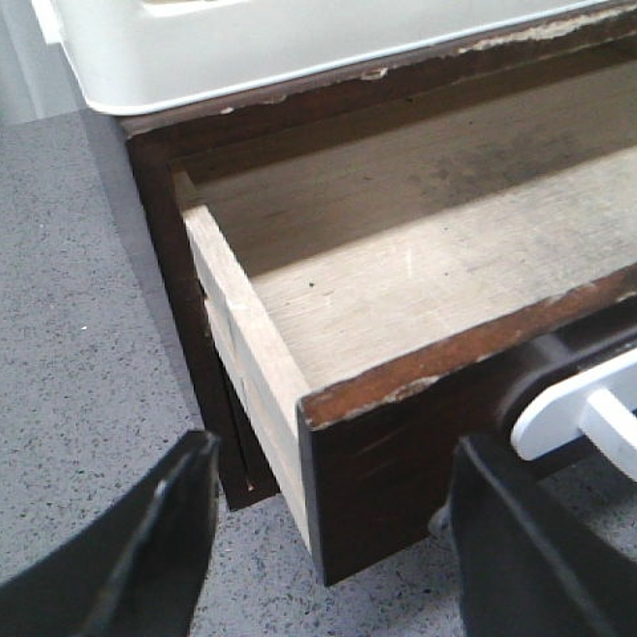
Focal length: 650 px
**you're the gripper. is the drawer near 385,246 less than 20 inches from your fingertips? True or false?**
true

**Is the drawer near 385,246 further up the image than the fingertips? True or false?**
true

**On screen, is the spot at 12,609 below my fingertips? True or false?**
true

